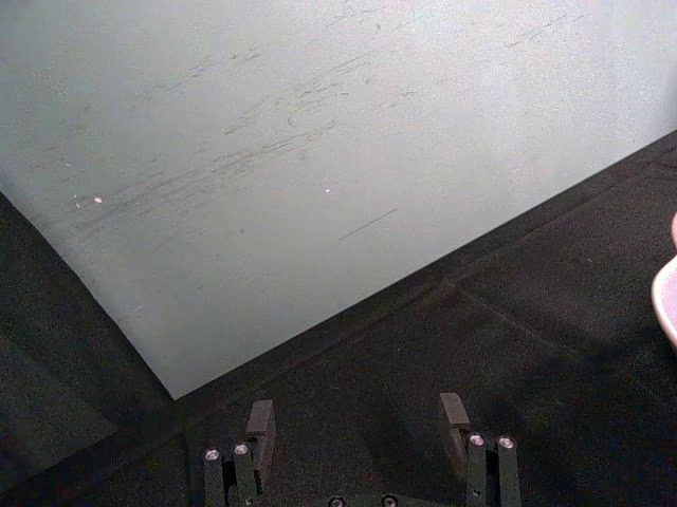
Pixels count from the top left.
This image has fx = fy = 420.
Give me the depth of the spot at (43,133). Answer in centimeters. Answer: 55.2
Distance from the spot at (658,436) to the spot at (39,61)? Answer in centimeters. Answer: 72.7
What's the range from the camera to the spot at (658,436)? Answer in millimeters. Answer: 242
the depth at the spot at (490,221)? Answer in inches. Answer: 33.5
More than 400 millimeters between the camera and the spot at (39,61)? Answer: yes
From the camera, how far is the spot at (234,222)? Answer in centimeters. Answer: 67.1
